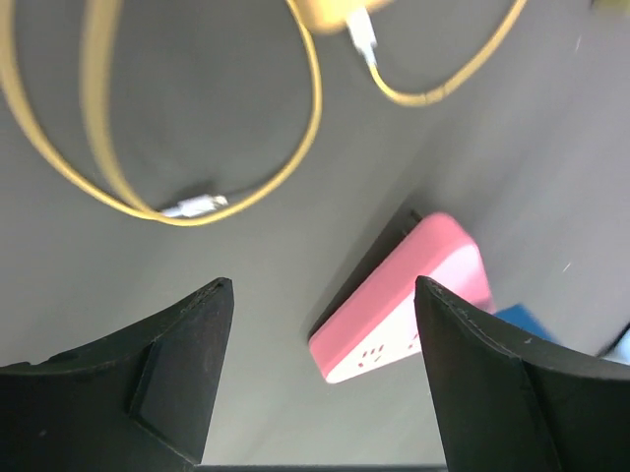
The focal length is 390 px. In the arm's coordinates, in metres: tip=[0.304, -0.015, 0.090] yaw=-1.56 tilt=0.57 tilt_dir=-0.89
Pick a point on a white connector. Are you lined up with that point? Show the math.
White connector: pixel (193, 206)
Going straight down, the gripper lands at: (261, 209)
Error right in the image ≈ -0.036 m
Error up in the image ≈ 0.012 m
Image right, in the arm's axes = (cos(yaw), sin(yaw)) = (cos(-1.56), sin(-1.56)) = (0.011, -1.000)
Image up, in the arm's axes = (-sin(yaw), cos(yaw)) = (1.000, 0.011)
Move = error right × image right + error up × image up = -0.036 × (0.011, -1.000) + 0.012 × (1.000, 0.011) = (0.012, 0.036) m
Target = tip + move = (0.304, -0.015) + (0.012, 0.036) = (0.316, 0.021) m
Length of the move = √(0.012² + 0.036²) = 0.038 m
Lined up (within 0.02 m)? 0.038 ≥ 0.02, so no
